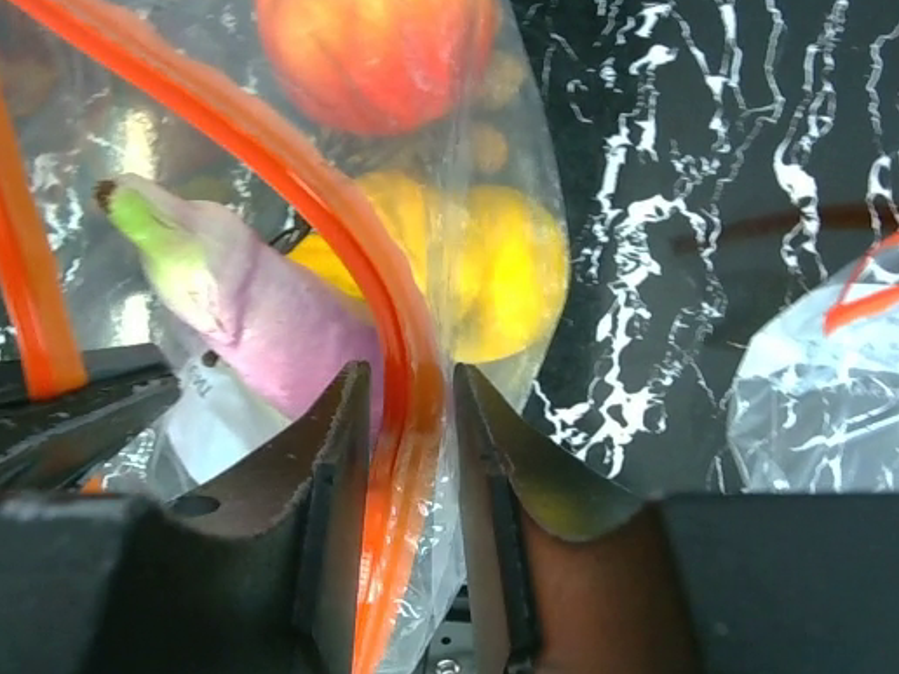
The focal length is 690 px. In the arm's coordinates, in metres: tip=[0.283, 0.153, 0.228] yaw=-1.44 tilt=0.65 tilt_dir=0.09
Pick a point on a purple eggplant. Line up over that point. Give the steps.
Purple eggplant: at (246, 309)
Going straight down, the gripper lands at: (409, 365)
Offset right in the image ≈ -0.038 m
Offset up in the image ≈ 0.012 m
Image right, in the arm's axes = (cos(yaw), sin(yaw)) = (cos(-1.44), sin(-1.44)) = (0.130, -0.991)
Image up, in the arm's axes = (-sin(yaw), cos(yaw)) = (0.991, 0.130)
Move = offset right × image right + offset up × image up = -0.038 × (0.130, -0.991) + 0.012 × (0.991, 0.130) = (0.007, 0.039) m
Goal = tip + move = (0.283, 0.153) + (0.007, 0.039) = (0.290, 0.192) m
Distance to move = √(0.007² + 0.039²) = 0.040 m
Lined up already (within 0.02 m)? 0.040 ≥ 0.02, so no
